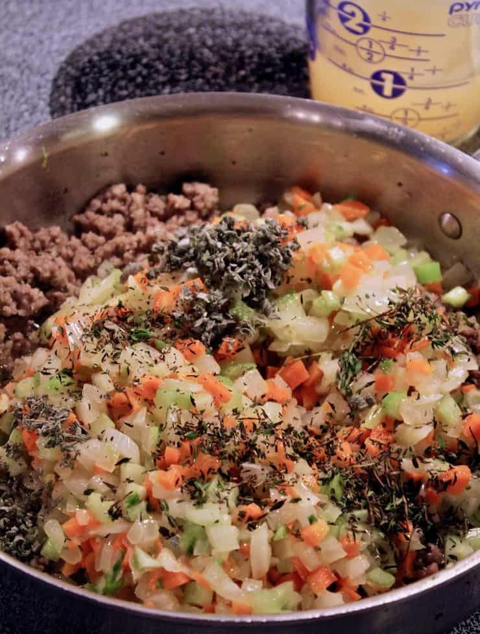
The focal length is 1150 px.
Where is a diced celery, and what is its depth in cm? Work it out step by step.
Position in the image: (274, 599)
Endpoints: (250, 604), (299, 594)
Apparent size = sqrt((299 - 250)**2 + (604 - 594)**2) = 50 px
Actual size ~ 1.9 cm
Depth = focal length * actual size / apparent size = 1150 * 1.9 / 50 = 43.7 cm
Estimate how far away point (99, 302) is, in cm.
54.2
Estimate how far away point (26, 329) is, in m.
0.552
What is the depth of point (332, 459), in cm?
48.1
